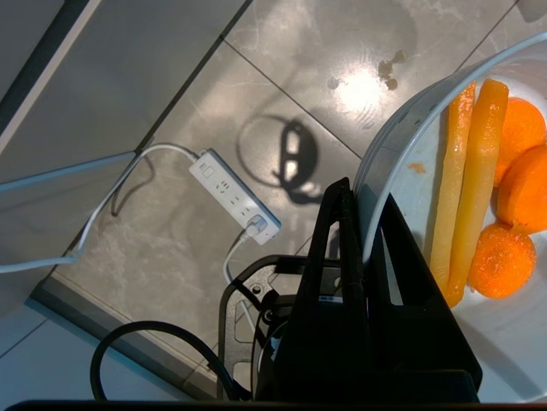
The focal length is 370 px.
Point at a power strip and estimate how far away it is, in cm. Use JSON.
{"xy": [211, 172], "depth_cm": 71.2}
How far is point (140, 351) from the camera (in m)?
0.847
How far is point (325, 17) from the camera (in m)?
0.678
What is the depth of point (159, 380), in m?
0.836
